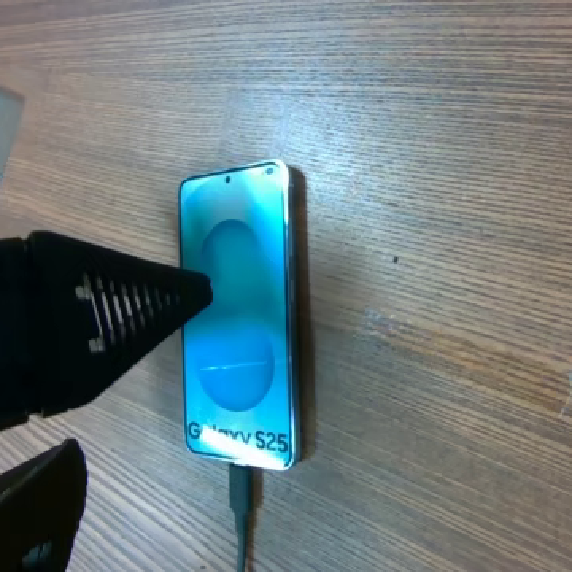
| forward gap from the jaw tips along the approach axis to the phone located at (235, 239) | 16.5 cm |
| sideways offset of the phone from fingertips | left: 4.9 cm |
